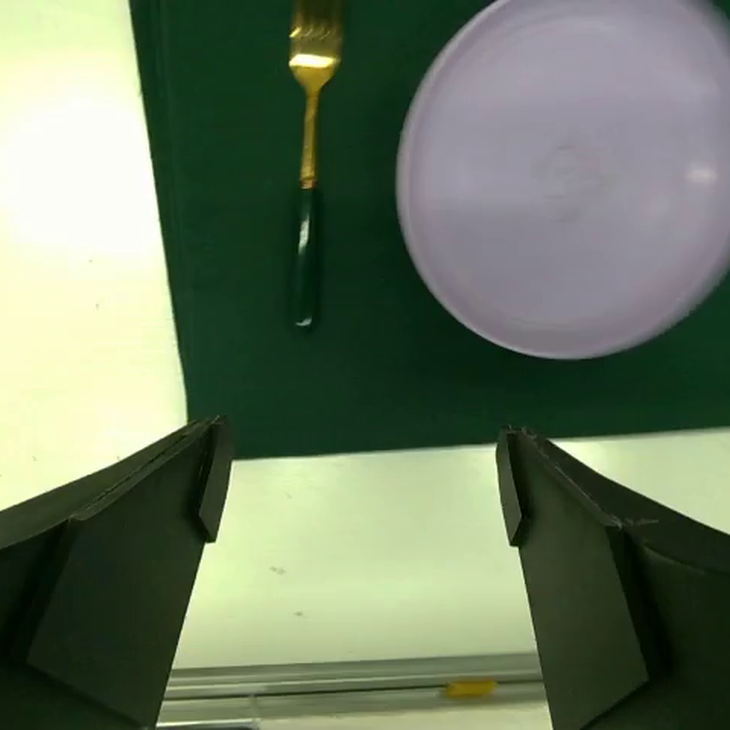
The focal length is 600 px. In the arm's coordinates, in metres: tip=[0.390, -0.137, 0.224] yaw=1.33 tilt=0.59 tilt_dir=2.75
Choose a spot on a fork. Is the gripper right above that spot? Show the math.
Fork: at (315, 31)
Going straight down, the gripper lands at: (341, 294)
Error right in the image ≈ -0.011 m
Error up in the image ≈ 0.134 m
Image right, in the arm's axes = (cos(yaw), sin(yaw)) = (cos(1.33), sin(1.33)) = (0.238, 0.971)
Image up, in the arm's axes = (-sin(yaw), cos(yaw)) = (-0.971, 0.238)
Move = error right × image right + error up × image up = -0.011 × (0.238, 0.971) + 0.134 × (-0.971, 0.238) = (-0.133, 0.021) m
New position = tip + move = (0.390, -0.137) + (-0.133, 0.021) = (0.257, -0.116) m
Length of the move = √((-0.133)² + 0.021²) = 0.135 m
Lined up (within 0.02 m)? 0.135 ≥ 0.02, so no
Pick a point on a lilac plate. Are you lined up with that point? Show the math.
Lilac plate: at (583, 155)
Going straight down, the gripper lands at: (341, 294)
Error right in the image ≈ 0.135 m
Error up in the image ≈ 0.076 m
Image right, in the arm's axes = (cos(yaw), sin(yaw)) = (cos(1.33), sin(1.33)) = (0.238, 0.971)
Image up, in the arm's axes = (-sin(yaw), cos(yaw)) = (-0.971, 0.238)
Move = error right × image right + error up × image up = 0.135 × (0.238, 0.971) + 0.076 × (-0.971, 0.238) = (-0.042, 0.149) m
New position = tip + move = (0.390, -0.137) + (-0.042, 0.149) = (0.348, 0.012) m
Length of the move = √((-0.042)² + 0.149²) = 0.155 m
Lined up (within 0.02 m)? 0.155 ≥ 0.02, so no
